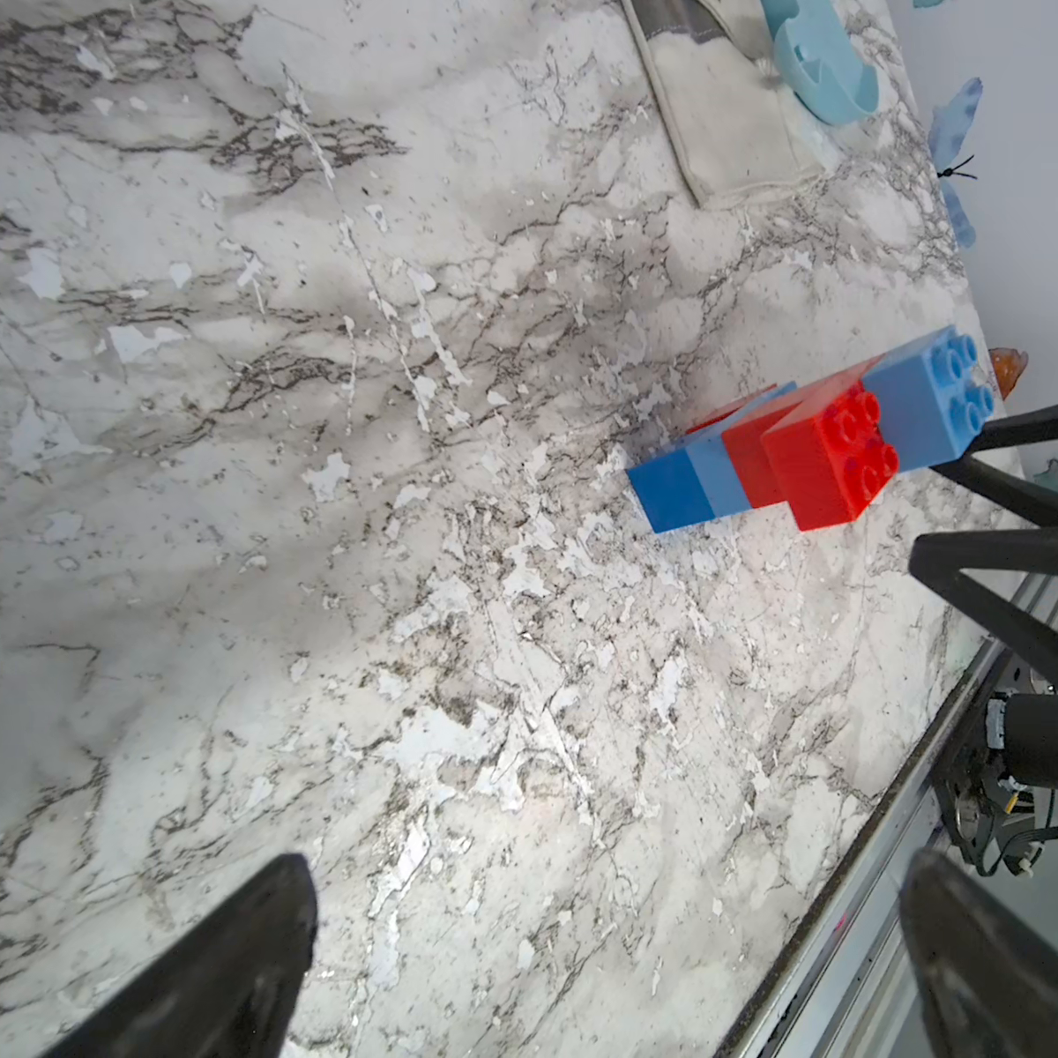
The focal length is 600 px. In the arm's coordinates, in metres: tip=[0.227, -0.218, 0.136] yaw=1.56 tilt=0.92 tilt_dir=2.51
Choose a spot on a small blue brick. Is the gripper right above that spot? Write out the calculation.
Small blue brick: at (934, 406)
Where the gripper would land: (361, 782)
Offset right in the image ~ 0.103 m
Offset up in the image ~ 0.097 m
Image right, in the arm's axes = (cos(yaw), sin(yaw)) = (cos(1.56), sin(1.56)) = (0.011, 1.000)
Image up, in the arm's axes = (-sin(yaw), cos(yaw)) = (-1.000, 0.011)
Move = offset right * image right + offset up * image up = 0.103 * (0.011, 1.000) + 0.097 * (-1.000, 0.011) = (-0.096, 0.104) m
Target = tip + move = (0.227, -0.218) + (-0.096, 0.104) = (0.131, -0.114) m
Distance to move = sqrt((-0.096)**2 + 0.104**2) = 0.142 m
Lined up (within 0.02 m)? 0.142 >= 0.02, so no
